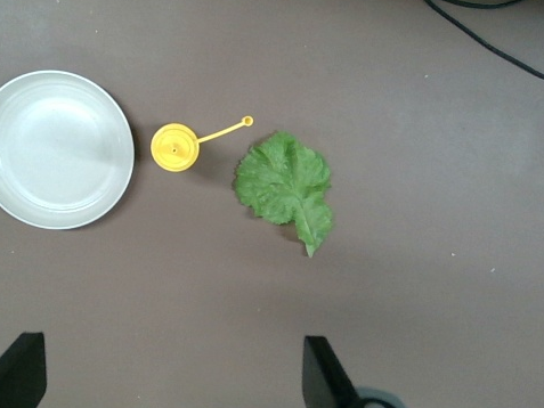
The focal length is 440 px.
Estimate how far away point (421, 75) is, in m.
0.579
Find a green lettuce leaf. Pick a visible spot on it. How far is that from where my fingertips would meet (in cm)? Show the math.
Where the fingertips would meet: at (177, 346), depth ≈ 16.4 cm
Green lettuce leaf: at (284, 177), depth ≈ 57.8 cm
Ahead = object depth - fingertip depth = 57.8 - 16.4 = 41.4 cm
Right of the fingertips ≈ 11.2 cm
Down from the fingertips ≈ -7.0 cm
Distance = sqrt(ahead^2 + right^2 + down^2) = sqrt(41.4^2 + 11.2^2 + (-7.0)^2) = 43.5 cm
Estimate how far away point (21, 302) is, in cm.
60.3
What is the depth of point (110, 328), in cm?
61.3
